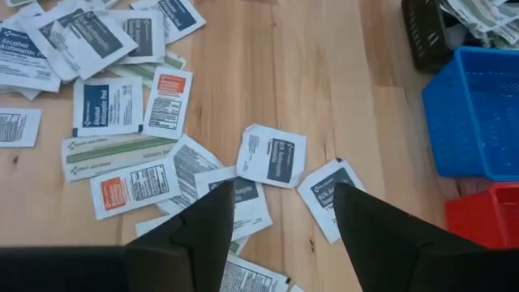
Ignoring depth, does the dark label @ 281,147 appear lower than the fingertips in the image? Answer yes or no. No.
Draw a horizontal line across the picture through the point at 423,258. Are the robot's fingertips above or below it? Above.
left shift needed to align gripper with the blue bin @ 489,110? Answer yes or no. No.
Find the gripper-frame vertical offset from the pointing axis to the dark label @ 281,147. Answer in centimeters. down 2.5
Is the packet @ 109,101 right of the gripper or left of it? left
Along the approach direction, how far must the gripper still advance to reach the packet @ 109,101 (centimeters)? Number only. 11.5
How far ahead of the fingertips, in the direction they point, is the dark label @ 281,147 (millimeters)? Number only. 118
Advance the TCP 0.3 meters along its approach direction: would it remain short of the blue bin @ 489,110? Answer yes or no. No.
